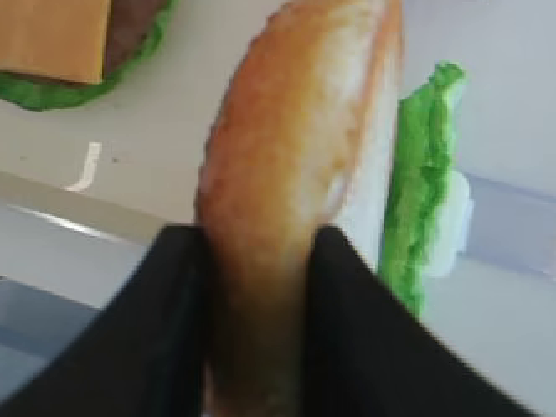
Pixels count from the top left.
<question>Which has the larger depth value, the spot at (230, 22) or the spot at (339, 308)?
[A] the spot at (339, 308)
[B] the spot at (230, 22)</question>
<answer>B</answer>
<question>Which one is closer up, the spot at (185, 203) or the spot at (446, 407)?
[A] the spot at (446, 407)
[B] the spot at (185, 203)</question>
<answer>A</answer>
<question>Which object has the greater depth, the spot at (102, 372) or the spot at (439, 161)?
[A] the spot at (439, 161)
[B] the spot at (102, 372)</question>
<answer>A</answer>
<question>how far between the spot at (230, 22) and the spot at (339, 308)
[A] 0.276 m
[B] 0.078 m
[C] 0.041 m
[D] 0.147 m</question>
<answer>A</answer>
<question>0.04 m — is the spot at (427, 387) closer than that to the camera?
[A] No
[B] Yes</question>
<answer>A</answer>
